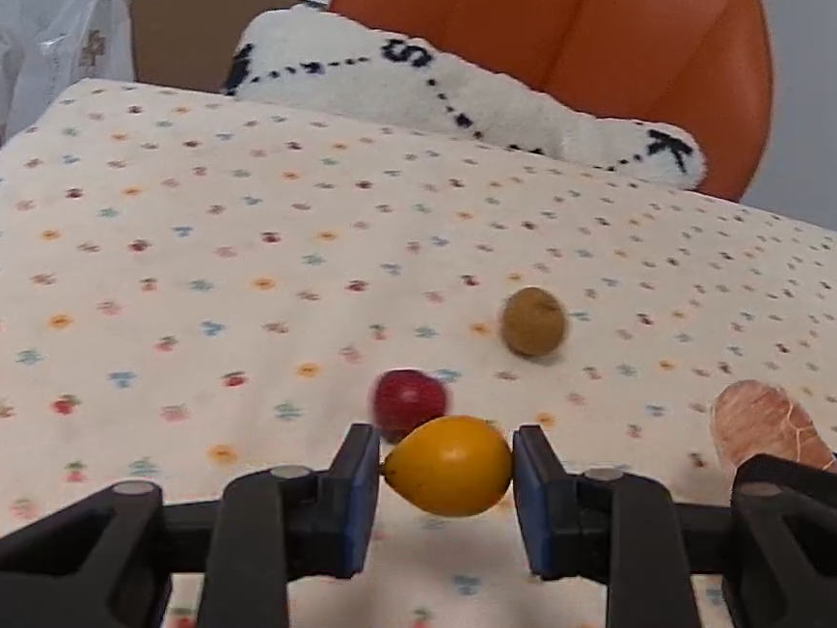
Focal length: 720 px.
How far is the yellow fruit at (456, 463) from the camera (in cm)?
15.9
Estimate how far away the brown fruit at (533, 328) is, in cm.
27.4
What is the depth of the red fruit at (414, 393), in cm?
22.4
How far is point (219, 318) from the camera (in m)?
0.246
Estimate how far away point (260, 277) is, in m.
0.272
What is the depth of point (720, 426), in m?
0.211
